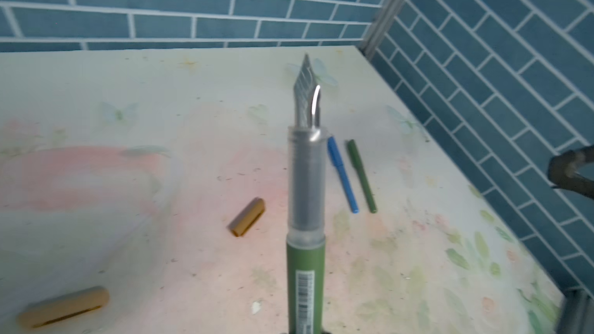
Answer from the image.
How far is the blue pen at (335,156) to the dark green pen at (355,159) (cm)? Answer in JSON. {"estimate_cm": 4.5}
